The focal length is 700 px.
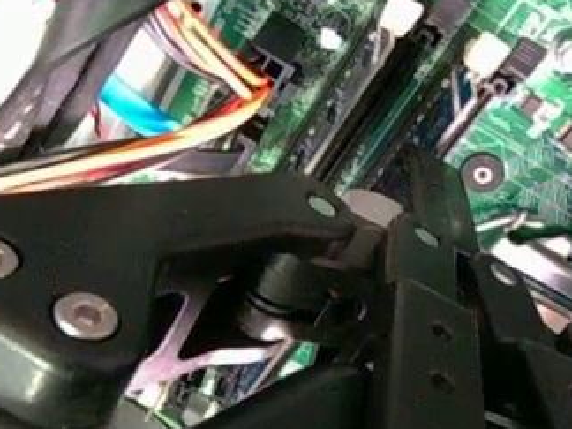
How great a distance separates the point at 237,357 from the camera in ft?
0.373

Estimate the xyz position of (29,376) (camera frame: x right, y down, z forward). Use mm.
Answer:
(-25, 16, 72)

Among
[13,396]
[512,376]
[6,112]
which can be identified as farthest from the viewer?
[6,112]

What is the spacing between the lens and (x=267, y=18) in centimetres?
16.4

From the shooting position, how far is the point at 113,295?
0.270 ft

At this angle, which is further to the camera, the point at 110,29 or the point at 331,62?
the point at 331,62

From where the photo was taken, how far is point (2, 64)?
0.684ft

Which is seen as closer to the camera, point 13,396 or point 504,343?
point 13,396

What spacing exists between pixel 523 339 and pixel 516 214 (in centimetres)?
8.8

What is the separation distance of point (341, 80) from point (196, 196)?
0.235ft

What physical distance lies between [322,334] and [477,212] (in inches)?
3.59

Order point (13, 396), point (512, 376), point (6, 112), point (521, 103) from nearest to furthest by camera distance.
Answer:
1. point (13, 396)
2. point (512, 376)
3. point (6, 112)
4. point (521, 103)

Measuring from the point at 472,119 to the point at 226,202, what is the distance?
7.7cm

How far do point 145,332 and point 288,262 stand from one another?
38 millimetres

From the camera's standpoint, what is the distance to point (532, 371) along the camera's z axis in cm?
9.5

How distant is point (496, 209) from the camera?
19.0 cm

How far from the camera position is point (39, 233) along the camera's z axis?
8.6cm

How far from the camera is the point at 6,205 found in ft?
0.289

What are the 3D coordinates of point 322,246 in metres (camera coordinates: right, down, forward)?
(0.006, 0.005, 0.119)

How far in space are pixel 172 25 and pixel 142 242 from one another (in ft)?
0.179

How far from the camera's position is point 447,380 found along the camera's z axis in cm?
8.4

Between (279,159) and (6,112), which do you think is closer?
(6,112)

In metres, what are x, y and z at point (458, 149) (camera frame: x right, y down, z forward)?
(0.046, -0.017, 0.182)
